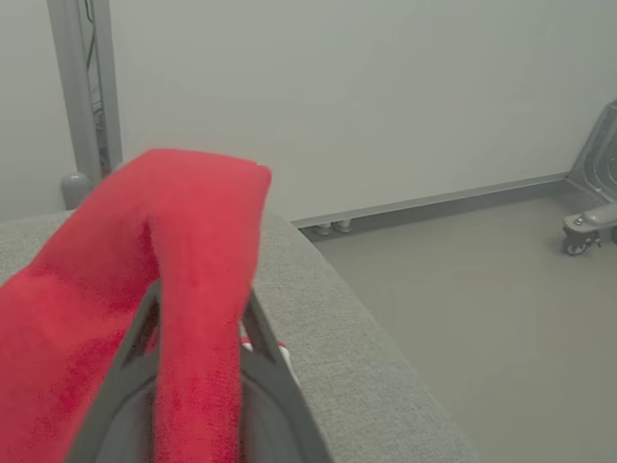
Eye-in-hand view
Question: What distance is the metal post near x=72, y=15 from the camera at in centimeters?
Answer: The camera is 49.7 centimetres from the metal post near x=72, y=15.

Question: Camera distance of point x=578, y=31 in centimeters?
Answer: It's 86.7 centimetres away.

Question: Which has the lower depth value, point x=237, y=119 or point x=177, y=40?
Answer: Should be point x=177, y=40.

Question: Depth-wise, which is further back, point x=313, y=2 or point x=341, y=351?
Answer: It's point x=313, y=2.

